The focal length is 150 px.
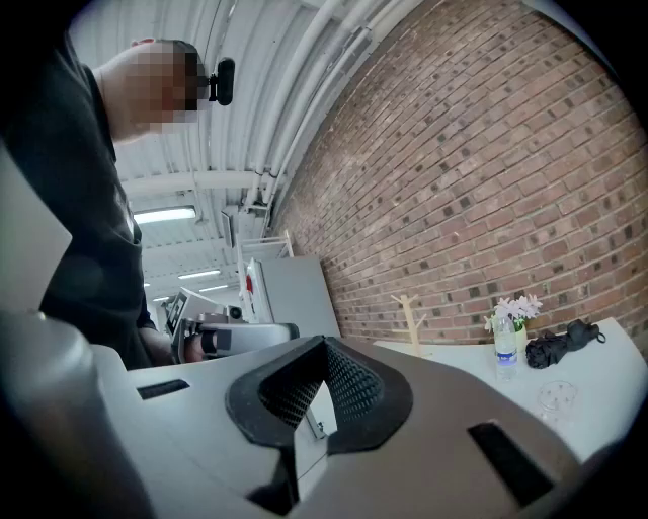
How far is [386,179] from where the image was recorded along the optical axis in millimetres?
747

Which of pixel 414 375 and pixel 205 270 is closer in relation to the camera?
pixel 414 375

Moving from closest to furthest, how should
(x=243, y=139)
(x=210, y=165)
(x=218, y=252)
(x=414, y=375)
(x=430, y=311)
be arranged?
1. (x=414, y=375)
2. (x=430, y=311)
3. (x=243, y=139)
4. (x=210, y=165)
5. (x=218, y=252)

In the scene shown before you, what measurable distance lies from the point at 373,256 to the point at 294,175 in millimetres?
1399

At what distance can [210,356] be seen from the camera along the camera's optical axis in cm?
12.2

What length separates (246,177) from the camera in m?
1.66

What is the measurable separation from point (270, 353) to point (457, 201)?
759 millimetres

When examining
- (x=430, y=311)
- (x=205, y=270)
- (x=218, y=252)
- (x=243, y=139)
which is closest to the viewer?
(x=430, y=311)

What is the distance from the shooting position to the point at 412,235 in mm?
681

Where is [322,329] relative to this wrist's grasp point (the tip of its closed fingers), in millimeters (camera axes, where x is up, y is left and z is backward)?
(-484, 16, -1001)

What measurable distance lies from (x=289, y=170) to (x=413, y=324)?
6.654 feet

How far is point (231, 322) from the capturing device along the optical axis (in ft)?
0.59

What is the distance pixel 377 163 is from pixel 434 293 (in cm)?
75.7

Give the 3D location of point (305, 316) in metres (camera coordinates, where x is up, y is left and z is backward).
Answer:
(-0.415, 0.147, -1.069)

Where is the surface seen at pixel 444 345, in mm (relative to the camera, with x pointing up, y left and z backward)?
(-414, -579, -572)

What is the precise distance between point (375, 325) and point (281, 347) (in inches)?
39.54

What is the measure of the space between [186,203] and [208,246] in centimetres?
131.0

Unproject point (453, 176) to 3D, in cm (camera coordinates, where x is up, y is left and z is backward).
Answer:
(34.2, -52.7, -47.7)

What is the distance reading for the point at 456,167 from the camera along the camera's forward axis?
0.46 metres

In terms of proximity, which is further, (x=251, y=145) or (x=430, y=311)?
(x=251, y=145)

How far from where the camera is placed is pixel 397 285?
787mm

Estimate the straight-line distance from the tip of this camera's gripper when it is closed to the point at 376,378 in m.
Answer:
0.06

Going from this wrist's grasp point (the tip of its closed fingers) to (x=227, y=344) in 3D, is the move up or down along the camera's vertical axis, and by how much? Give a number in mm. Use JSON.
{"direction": "down", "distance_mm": 28}

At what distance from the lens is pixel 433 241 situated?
59.9 centimetres

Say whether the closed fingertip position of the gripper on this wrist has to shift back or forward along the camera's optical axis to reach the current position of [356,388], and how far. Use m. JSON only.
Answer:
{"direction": "back", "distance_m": 0.036}

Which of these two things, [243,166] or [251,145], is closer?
[251,145]

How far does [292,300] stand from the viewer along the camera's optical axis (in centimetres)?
106.1
